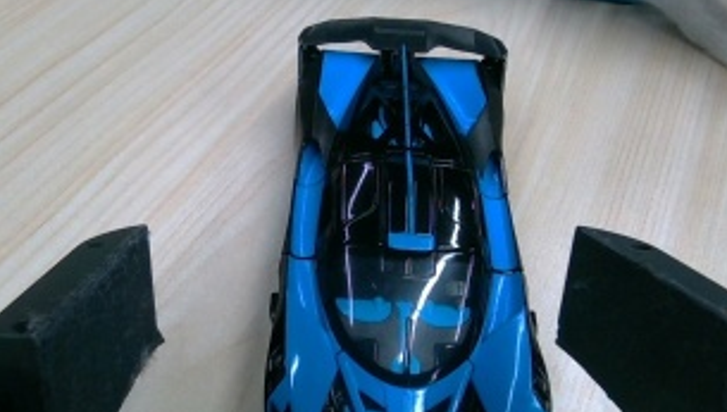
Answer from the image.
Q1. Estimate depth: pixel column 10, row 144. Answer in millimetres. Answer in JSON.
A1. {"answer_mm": 175}

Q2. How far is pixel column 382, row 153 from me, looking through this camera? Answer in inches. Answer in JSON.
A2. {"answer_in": 5.8}

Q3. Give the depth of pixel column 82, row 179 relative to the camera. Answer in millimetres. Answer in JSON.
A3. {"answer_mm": 170}

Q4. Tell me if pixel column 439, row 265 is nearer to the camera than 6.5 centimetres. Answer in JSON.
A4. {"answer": false}

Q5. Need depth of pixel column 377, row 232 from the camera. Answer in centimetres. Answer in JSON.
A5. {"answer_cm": 13.5}

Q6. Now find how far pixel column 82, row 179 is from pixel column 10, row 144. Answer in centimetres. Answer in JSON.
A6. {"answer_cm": 3.3}

